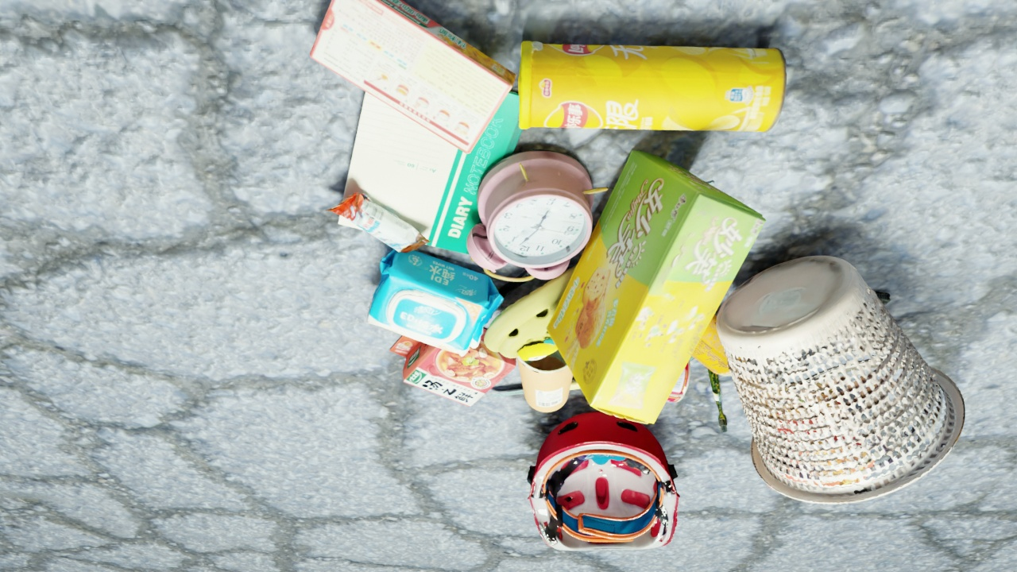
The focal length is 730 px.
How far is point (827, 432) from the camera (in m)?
0.930
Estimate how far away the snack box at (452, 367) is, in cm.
92.6
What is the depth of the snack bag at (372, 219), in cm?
74.8
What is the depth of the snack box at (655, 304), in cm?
67.3
